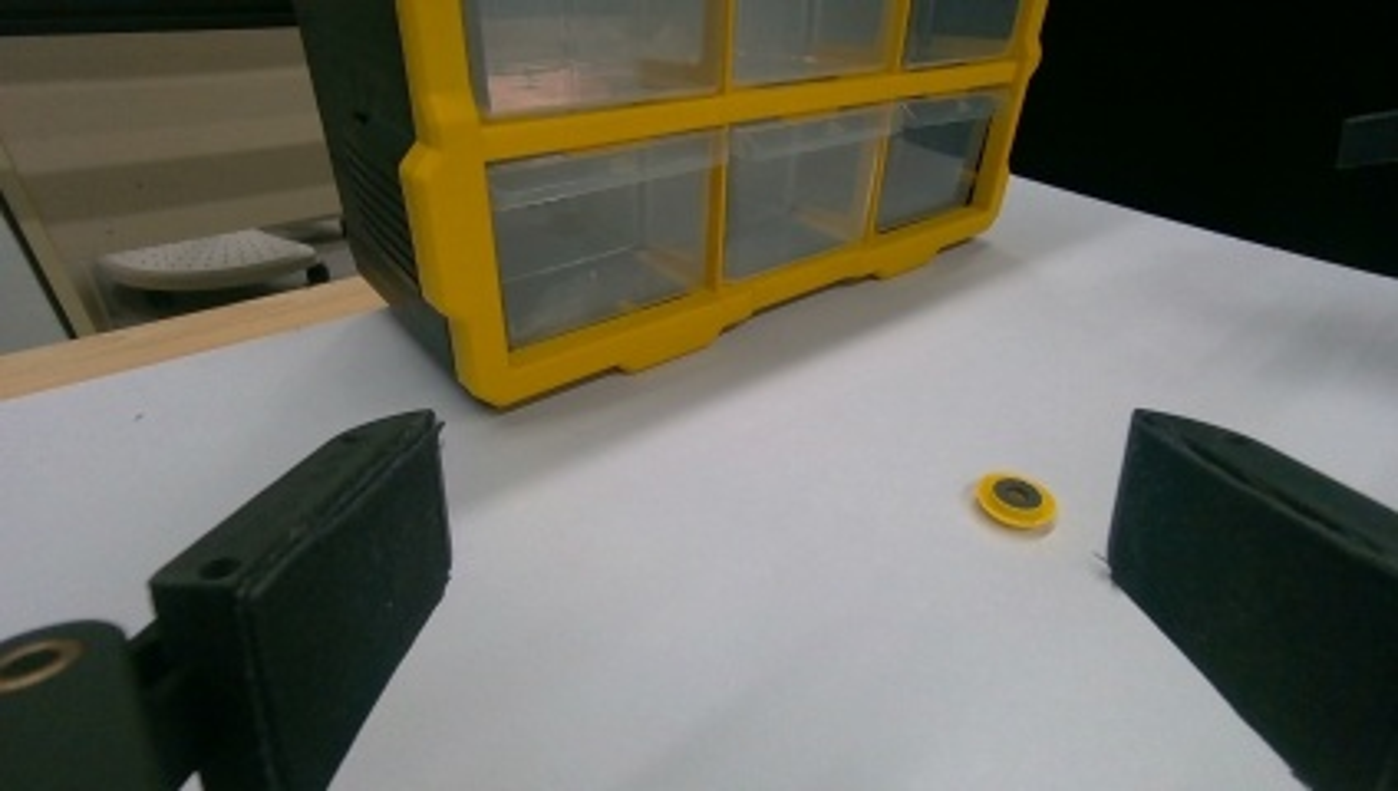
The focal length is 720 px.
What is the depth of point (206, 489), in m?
0.266
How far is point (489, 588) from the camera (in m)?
0.233
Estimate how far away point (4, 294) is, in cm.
103.8
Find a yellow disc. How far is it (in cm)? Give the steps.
Position in the image: (1017, 502)
Edge pixels: (976, 491), (1056, 511)
Span in pixels = sqrt((1056 - 976)**2 + (511 - 491)**2) = 82 px
Actual span ~ 2.9 cm
Distance from the camera = focal length * actual span / span in pixels = 720 * 2.9 / 82 = 25.5 cm
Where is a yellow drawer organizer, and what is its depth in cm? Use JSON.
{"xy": [628, 166], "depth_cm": 29.3}
